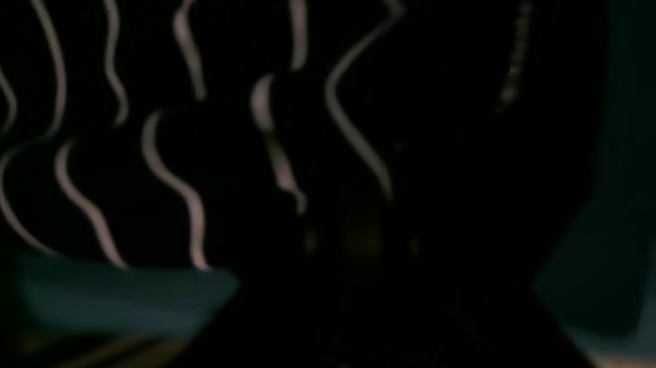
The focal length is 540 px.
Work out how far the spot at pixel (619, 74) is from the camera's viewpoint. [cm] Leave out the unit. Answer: 10.1
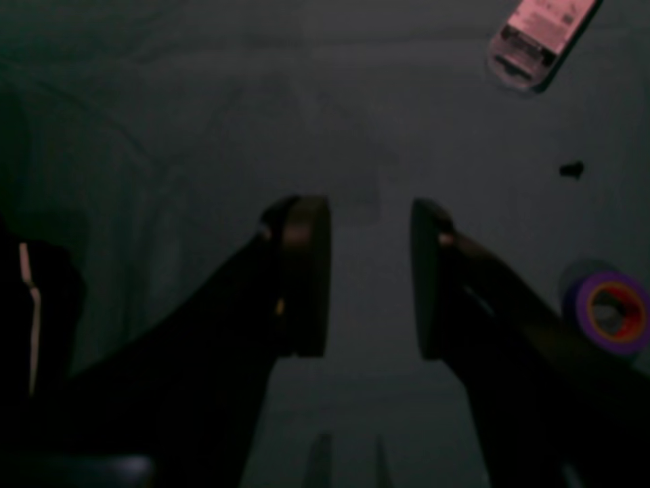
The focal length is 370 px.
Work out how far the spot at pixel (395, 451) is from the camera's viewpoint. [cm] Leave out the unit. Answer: 20.9
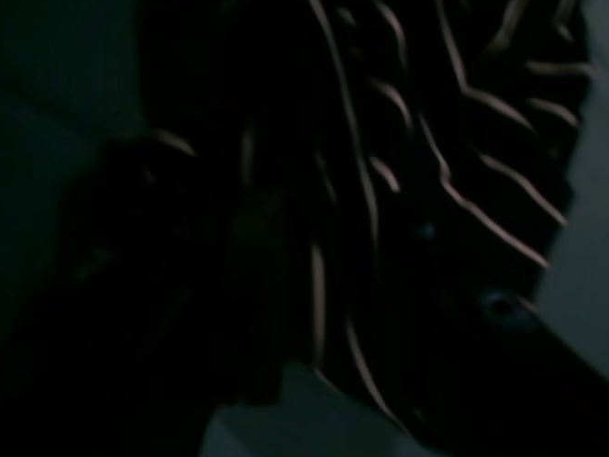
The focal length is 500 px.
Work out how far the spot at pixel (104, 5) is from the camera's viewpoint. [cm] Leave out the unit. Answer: 19.0
